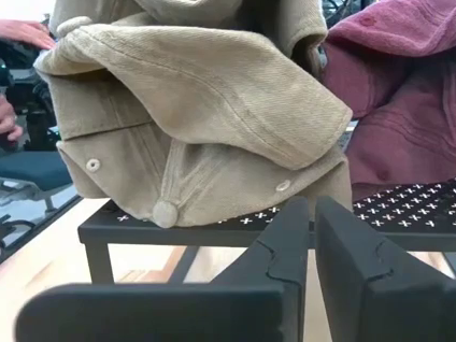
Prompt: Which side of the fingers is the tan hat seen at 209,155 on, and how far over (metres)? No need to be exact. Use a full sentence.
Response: The left/right gap between the gripper fingers and the tan hat seen at 209,155 measures 0.06 m left.

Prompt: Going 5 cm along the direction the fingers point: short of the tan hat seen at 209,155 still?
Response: Yes.

